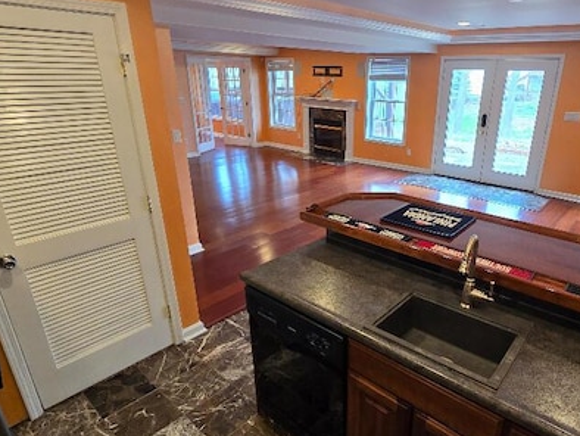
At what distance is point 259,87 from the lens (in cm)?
987

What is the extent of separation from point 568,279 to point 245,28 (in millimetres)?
3781

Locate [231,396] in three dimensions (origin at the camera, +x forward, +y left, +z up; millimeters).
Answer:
(2313, 324, -1072)

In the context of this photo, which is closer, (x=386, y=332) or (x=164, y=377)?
(x=386, y=332)

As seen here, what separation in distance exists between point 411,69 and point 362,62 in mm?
1141

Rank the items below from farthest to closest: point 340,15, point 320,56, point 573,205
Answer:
1. point 320,56
2. point 573,205
3. point 340,15

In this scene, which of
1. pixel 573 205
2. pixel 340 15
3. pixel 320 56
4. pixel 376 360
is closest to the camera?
pixel 376 360

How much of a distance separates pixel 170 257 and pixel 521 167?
5.89 meters

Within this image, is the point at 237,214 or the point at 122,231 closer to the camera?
the point at 122,231

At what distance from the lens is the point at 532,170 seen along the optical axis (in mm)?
5786

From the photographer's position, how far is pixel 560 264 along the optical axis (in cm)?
141

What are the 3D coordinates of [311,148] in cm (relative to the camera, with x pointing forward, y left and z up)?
(916, -59, 165)

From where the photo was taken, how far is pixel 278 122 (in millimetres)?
9830

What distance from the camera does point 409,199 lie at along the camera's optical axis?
7.23 ft

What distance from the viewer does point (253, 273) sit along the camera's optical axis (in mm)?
1810

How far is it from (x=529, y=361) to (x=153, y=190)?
214 cm

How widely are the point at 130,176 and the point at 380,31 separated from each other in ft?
13.1

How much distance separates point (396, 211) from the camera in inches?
81.0

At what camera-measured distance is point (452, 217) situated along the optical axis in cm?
192

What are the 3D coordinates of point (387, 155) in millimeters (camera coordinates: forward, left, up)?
(7822, -2112, 1308)

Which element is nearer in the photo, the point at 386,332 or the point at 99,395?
the point at 386,332

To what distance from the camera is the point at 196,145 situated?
895 cm

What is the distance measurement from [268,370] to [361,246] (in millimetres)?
777
